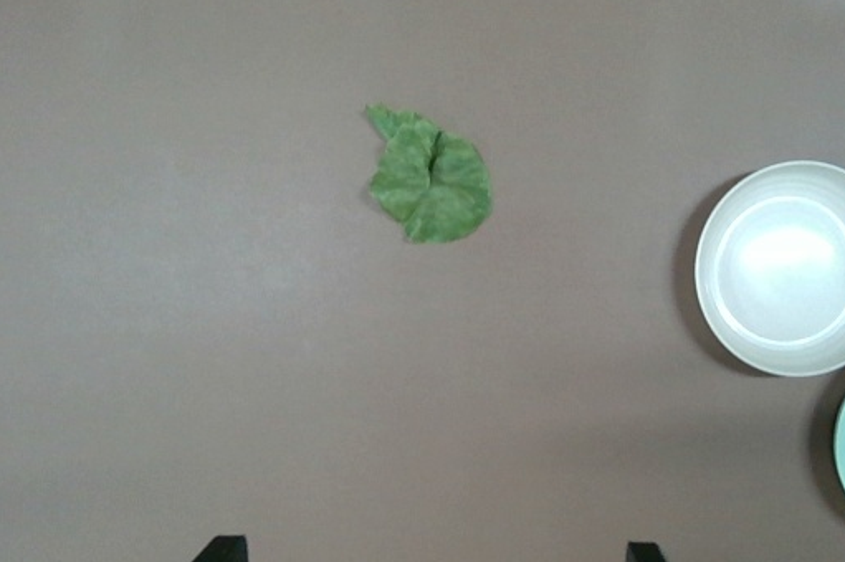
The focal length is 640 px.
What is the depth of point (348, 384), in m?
0.60
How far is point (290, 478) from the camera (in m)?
0.60
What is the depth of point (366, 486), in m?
0.61
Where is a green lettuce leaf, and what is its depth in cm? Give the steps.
Position in the image: (430, 182)
Edge pixels: (428, 119), (433, 241)
Apparent size = √((433 - 428)² + (241 - 119)²) = 122 px
Actual size ≈ 11.1 cm
Depth = focal length × actual size / apparent size = 640 × 11.1 / 122 = 58.2 cm
